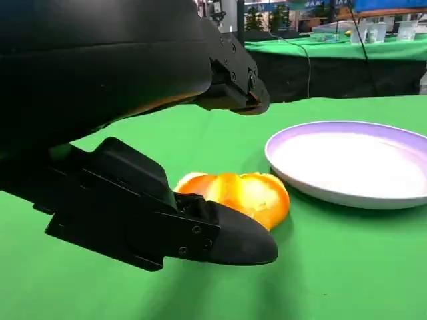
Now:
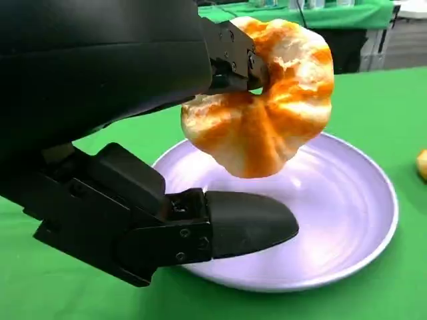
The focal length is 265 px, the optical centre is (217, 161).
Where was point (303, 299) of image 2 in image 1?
[396, 219]
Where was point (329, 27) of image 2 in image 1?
[388, 58]
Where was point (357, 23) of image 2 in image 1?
[416, 55]
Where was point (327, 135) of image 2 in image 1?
[401, 130]
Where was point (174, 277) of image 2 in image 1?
[299, 204]
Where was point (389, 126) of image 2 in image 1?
out of view
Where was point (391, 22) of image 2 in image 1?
out of view
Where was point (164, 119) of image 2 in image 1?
[255, 121]
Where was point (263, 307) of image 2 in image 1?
[368, 220]
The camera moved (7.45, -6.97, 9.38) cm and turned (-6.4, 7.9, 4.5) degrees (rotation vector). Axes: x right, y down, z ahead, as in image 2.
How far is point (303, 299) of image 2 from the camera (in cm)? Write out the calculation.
Match in image 1: (396, 219)
Lens distortion: small
With the camera's turn undone = (396, 219) rotated by (6.4, -7.9, -4.5) degrees = (347, 174)
Parallax in y = 174 - 299 = -125 px
Pixels from centre = 174 - 161 = 13 px
Depth = (focal length * move down - pixels from centre * move ahead) / parallax = (265 * (-6.97) - 13 * 9.38) / (-125) = (-1847.05 - 121.94) / (-125) = -1968.99 / (-125) = 15.8 cm
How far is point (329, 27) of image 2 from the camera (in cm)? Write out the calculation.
Match in image 1: (388, 58)
Lens distortion: small
With the camera's turn undone = (388, 58) rotated by (6.4, -7.9, -4.5) degrees = (338, 20)
Parallax in x = 338 - 329 = 9 px, too small to triangulate
Depth by eye ≈ 77.4 cm
